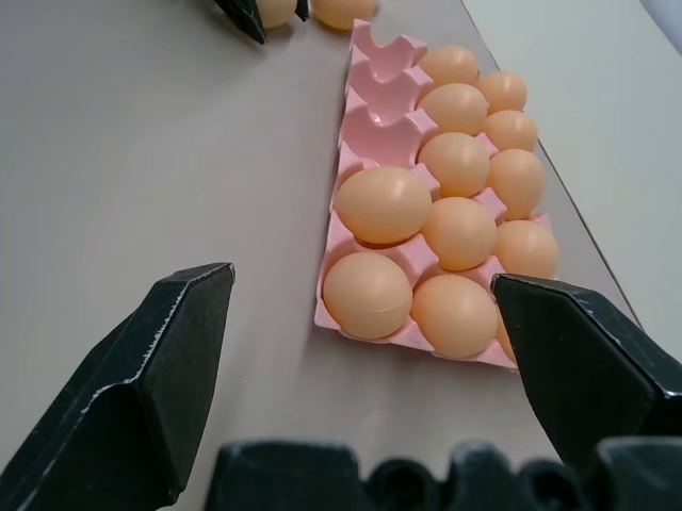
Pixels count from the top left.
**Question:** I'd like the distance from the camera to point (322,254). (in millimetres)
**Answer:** 226 millimetres

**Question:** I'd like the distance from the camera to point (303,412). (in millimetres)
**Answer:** 181 millimetres

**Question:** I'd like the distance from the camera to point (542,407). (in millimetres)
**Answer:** 83 millimetres

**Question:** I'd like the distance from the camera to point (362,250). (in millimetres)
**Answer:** 208 millimetres

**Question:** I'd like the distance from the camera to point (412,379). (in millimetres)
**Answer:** 209 millimetres

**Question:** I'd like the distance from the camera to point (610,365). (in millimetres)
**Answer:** 64 millimetres

